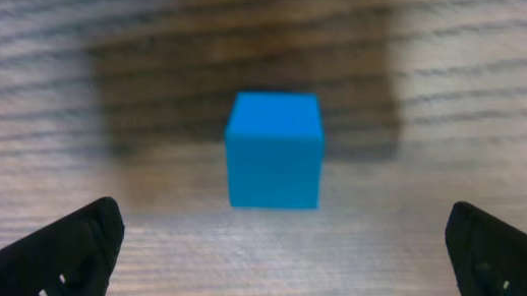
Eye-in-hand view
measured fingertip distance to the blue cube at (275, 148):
2.5 cm.
